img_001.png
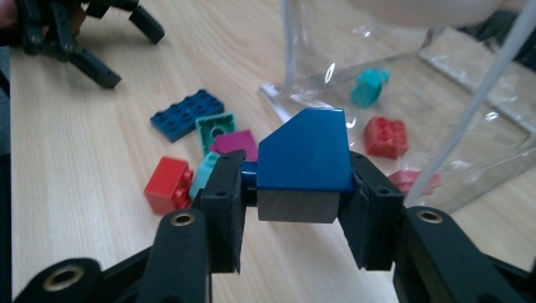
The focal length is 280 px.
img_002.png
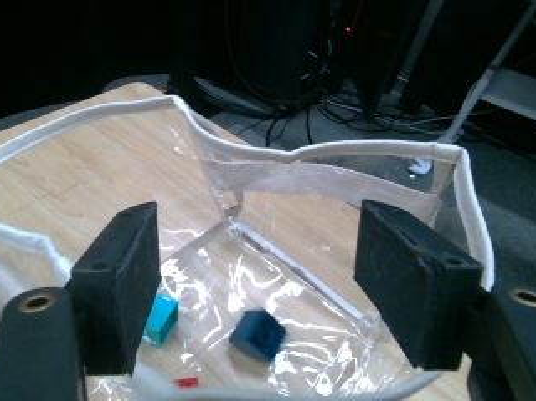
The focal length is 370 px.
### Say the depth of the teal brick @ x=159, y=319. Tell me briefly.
About 29.4 cm from the camera.

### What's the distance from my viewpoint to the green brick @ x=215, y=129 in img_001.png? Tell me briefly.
The depth is 23.5 cm.

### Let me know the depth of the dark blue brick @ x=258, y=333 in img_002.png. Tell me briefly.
Depth: 30.1 cm.

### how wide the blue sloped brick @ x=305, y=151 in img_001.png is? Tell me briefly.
It's about 3.0 cm across.

